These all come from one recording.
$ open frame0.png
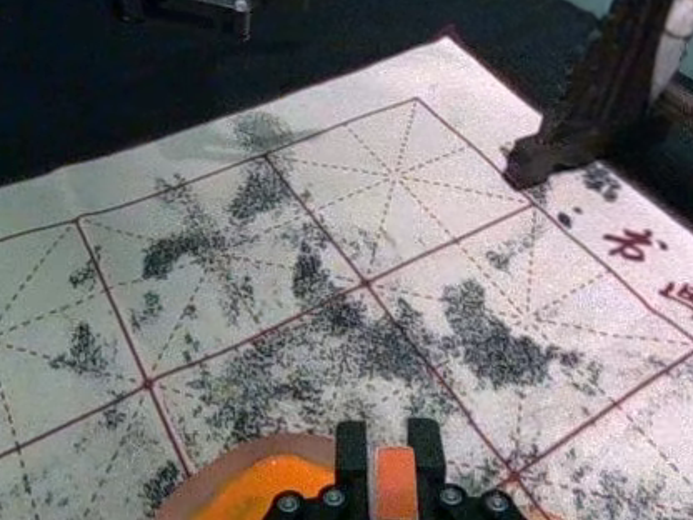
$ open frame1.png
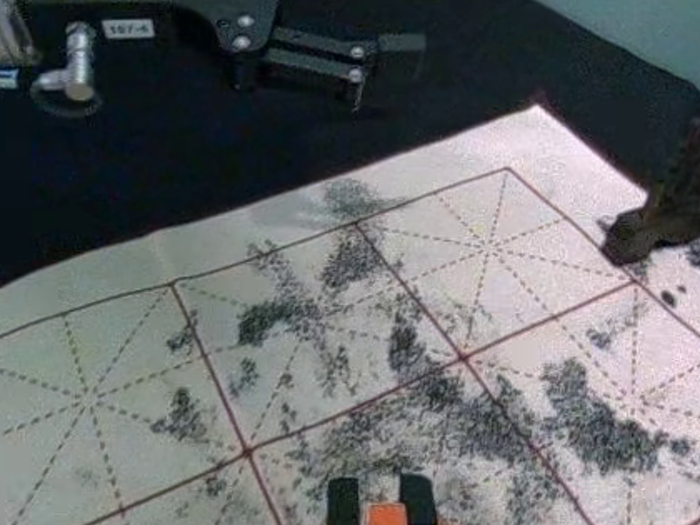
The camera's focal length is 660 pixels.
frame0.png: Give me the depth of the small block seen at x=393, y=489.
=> 148mm
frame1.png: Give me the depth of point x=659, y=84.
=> 430mm
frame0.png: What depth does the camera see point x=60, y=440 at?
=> 241mm
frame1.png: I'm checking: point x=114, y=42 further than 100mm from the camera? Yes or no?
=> yes
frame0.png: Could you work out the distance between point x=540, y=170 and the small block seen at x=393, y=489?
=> 215mm
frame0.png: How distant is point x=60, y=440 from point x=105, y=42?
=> 262mm
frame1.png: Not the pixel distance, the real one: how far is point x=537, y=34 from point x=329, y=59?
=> 296mm
